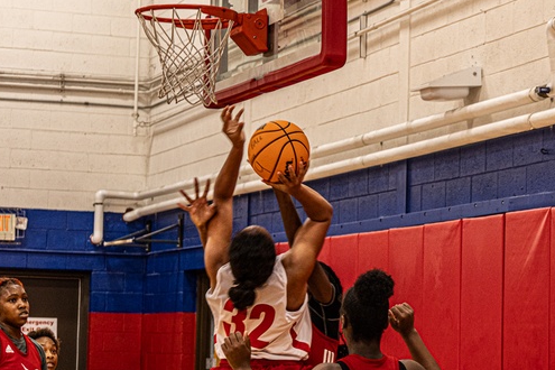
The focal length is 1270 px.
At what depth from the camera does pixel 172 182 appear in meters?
13.2

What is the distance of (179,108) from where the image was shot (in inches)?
517

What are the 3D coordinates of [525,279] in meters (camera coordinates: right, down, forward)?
(1.44, 0.55, 7.43)

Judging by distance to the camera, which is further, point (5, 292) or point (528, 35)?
point (528, 35)

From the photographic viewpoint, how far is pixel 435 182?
8607mm

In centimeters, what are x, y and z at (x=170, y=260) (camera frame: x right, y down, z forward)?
(-111, 79, 1317)

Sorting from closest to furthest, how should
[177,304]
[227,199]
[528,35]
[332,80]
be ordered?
[227,199], [528,35], [332,80], [177,304]

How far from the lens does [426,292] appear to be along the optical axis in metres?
8.37

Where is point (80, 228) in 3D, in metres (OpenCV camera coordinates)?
(-2.13, 0.46, 13.65)

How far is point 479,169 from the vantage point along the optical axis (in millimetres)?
8147

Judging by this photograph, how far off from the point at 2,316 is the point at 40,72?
7658mm

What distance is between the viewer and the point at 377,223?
30.1ft

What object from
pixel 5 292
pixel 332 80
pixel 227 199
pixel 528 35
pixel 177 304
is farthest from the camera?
pixel 177 304

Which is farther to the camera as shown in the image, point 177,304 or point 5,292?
point 177,304

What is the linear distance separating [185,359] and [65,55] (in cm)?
363

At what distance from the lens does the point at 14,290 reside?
20.8 ft

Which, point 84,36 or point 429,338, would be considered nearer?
point 429,338

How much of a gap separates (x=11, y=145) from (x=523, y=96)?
7388mm

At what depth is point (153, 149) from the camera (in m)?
13.8

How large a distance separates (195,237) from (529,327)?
5.72 m

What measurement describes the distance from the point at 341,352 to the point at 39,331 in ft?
9.27

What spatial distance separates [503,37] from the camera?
26.5ft

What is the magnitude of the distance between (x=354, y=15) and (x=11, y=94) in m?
5.00
